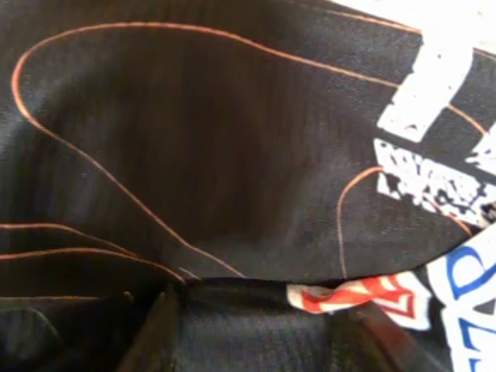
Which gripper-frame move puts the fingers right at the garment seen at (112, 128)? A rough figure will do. 3cm to the left, 3cm up and 1cm forward
